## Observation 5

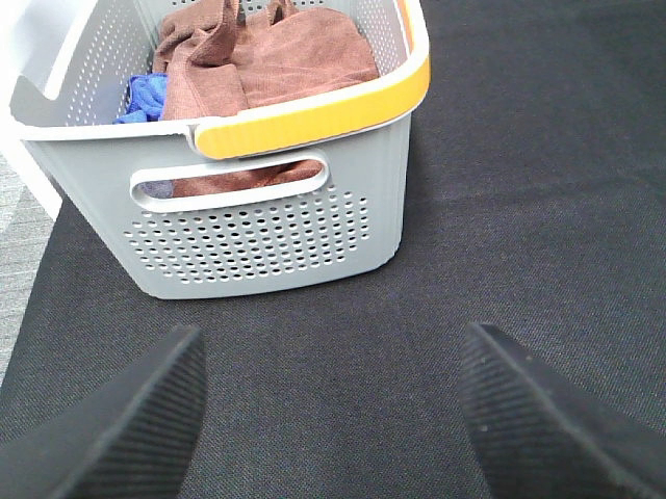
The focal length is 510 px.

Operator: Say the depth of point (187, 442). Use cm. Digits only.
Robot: 10.7
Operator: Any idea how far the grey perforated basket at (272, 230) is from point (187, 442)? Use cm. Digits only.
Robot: 26.1
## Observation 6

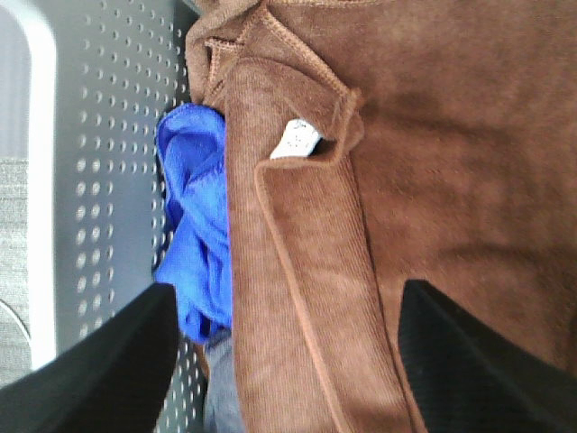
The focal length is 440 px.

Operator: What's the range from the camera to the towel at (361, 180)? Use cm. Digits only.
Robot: 22.5
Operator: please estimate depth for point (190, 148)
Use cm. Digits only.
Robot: 25.0
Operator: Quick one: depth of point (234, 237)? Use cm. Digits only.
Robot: 22.4
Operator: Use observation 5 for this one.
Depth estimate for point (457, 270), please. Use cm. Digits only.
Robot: 43.1
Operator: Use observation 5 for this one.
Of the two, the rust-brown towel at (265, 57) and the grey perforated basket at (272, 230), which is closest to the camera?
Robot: grey perforated basket
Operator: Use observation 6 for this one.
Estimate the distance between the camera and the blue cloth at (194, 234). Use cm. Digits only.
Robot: 25.2
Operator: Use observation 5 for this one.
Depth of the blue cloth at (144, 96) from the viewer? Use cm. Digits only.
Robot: 49.3
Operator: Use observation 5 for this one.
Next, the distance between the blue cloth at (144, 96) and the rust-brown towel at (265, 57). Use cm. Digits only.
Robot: 13.4
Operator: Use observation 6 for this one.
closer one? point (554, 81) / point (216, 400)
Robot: point (554, 81)
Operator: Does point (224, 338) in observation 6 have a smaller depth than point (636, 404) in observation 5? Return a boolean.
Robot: true
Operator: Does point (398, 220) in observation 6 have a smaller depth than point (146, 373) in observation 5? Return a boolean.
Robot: false
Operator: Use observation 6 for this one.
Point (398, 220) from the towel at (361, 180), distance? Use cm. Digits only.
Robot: 2.7
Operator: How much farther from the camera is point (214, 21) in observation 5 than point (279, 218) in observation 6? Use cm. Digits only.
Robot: 34.7
